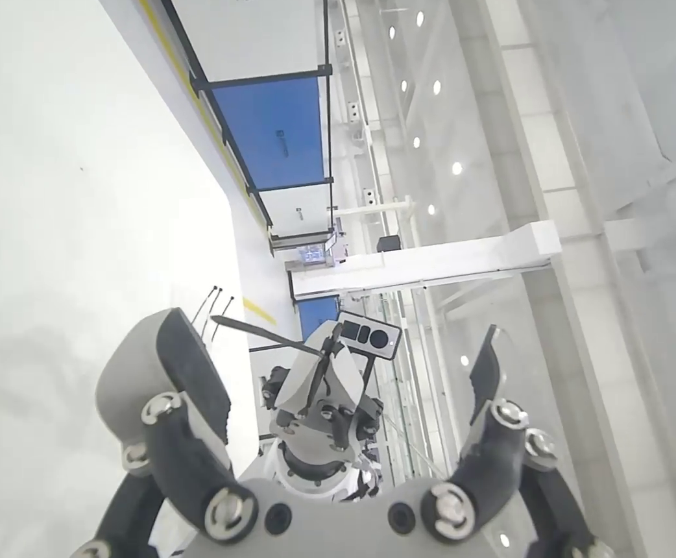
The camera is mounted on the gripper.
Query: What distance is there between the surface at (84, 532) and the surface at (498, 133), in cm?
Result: That's roughly 475.5 cm.
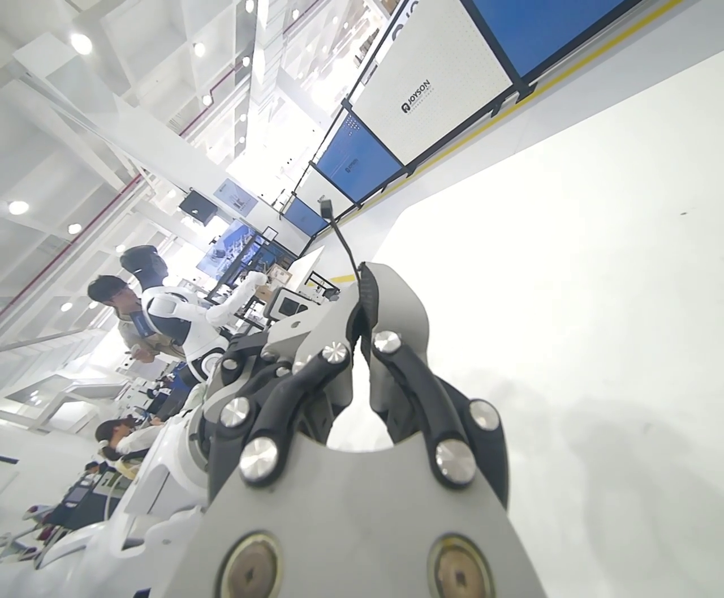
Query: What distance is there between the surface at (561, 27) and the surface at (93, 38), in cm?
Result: That's roughly 407.1 cm.
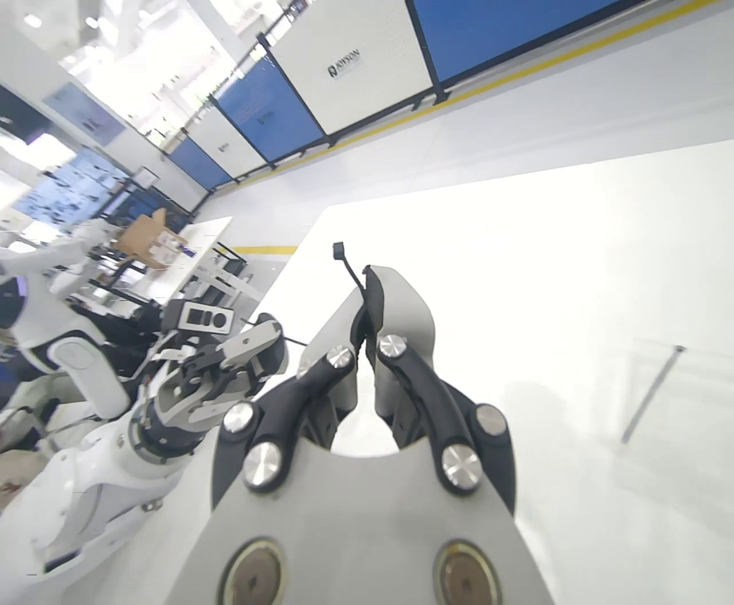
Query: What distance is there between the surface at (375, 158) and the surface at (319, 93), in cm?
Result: That's roughly 93.8 cm.
